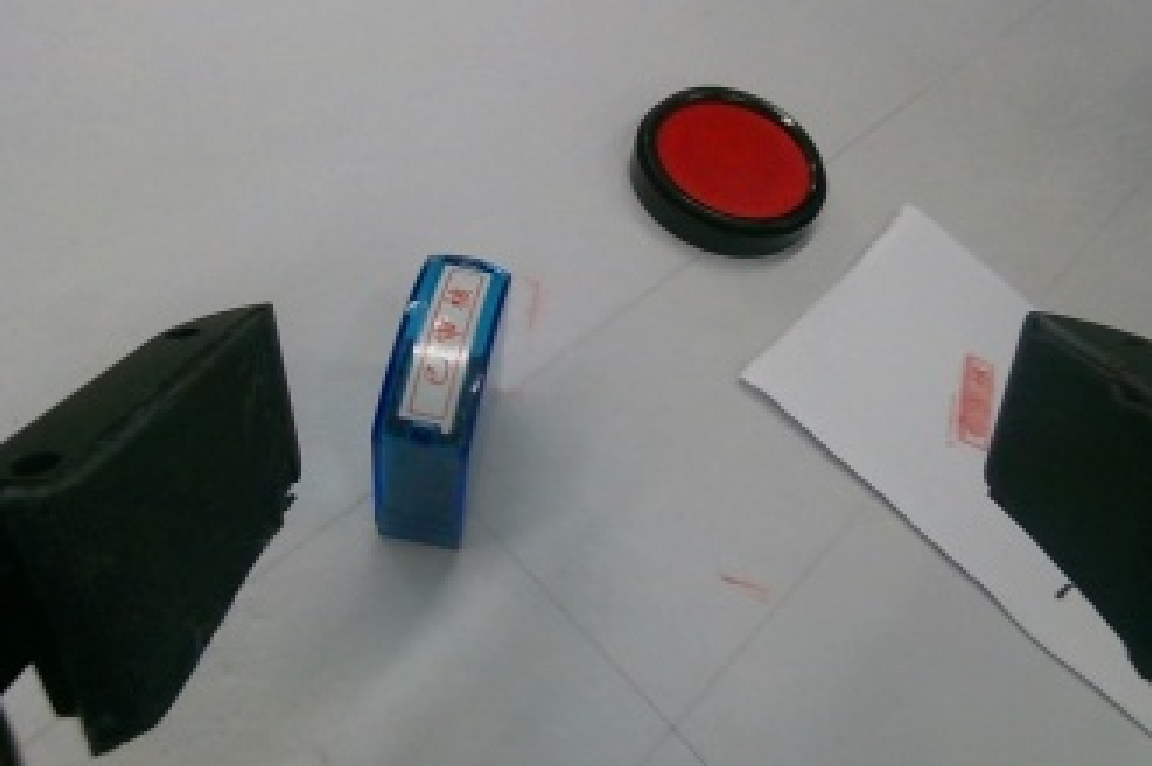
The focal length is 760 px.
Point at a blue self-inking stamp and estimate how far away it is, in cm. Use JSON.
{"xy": [435, 386], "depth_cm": 14.7}
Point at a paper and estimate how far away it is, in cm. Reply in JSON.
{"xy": [887, 369], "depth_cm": 24.4}
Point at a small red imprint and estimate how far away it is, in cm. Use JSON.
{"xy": [975, 393], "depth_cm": 24.6}
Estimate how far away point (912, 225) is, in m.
0.280
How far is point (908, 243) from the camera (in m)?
0.275
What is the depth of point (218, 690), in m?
0.164
